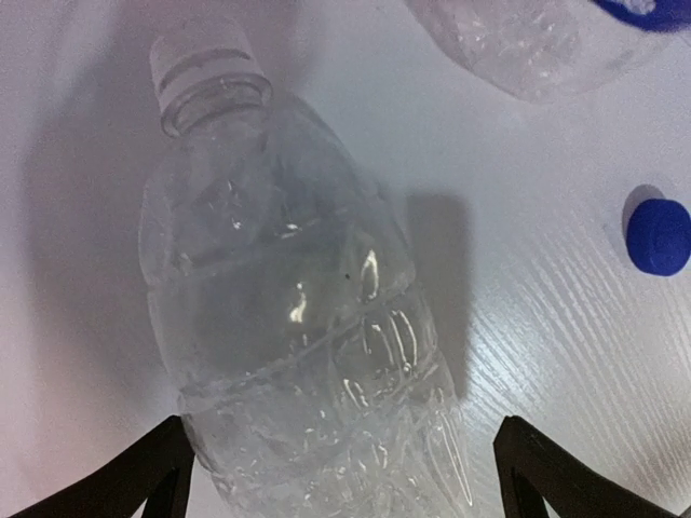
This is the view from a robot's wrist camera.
Suppose the image were accidentally flipped left-to-right. On which side of centre would the white cap @ (202, 49) then be, left or right? right
Seen from the wrist camera, if the arm fetches the bottle @ (543, 51) and brings it back to the gripper's starting point, is the trip out a move to the left? no
The white cap @ (202, 49) is not as close as the blue cap @ (659, 232) to which side edge of the photo, right or left? right
With the camera looking straight north, which compass direction, west or east, leads from the blue cap @ (659, 232) toward the bottle @ (543, 51)? west
